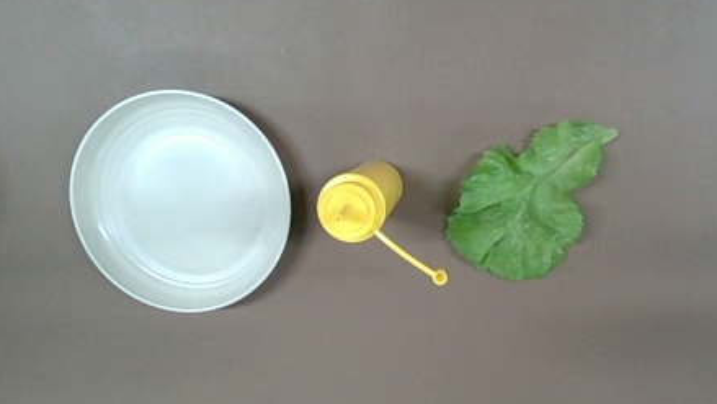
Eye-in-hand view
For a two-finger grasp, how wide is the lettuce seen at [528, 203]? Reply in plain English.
The lettuce seen at [528, 203]: about 105 mm.
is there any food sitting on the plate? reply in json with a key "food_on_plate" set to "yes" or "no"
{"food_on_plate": "no"}
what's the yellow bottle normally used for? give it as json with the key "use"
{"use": "squeezing out sauce like mustard"}
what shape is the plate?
round, like a circle
